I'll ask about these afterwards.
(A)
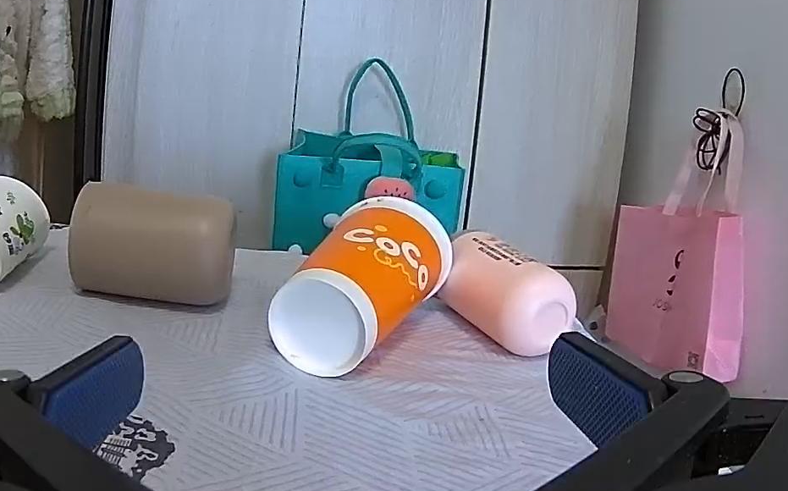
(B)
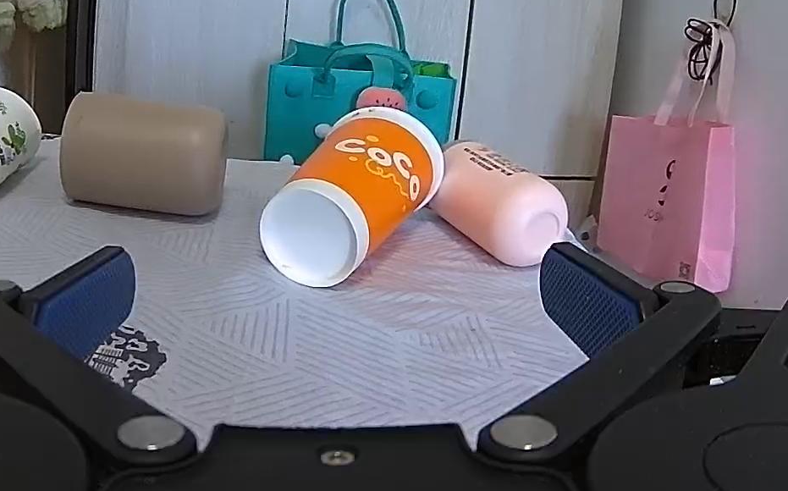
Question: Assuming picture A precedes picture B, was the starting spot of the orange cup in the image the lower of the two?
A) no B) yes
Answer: B

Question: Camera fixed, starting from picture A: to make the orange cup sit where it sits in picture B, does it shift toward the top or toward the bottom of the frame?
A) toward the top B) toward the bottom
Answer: A

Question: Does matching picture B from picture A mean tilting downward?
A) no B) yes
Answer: B

